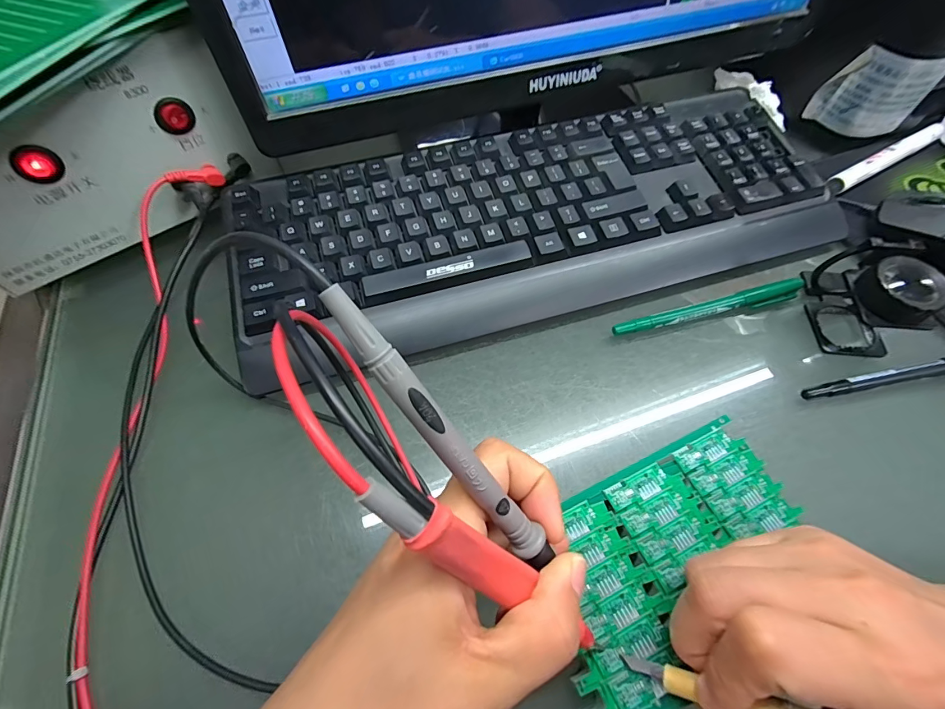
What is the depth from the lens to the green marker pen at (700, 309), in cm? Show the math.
Edges: (614, 335), (804, 285)
Physical size across the line of sight ≈ 13.5 cm
Apparent size = √((804 - 614)² + (335 - 285)²) = 196 px
Focal length ≈ 410 px
Distance from the camera = focal length × physical size / apparent size = 410 × 13.5 / 196 = 28.2 cm
